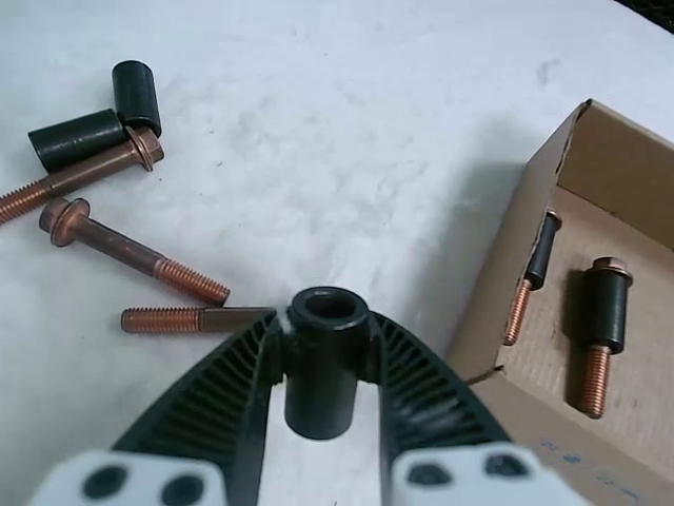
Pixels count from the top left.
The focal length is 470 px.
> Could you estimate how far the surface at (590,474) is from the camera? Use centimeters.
~16.6 cm.
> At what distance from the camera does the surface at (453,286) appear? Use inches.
~8.6 in.
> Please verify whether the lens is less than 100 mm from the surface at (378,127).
No.
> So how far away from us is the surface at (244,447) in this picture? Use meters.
~0.087 m.
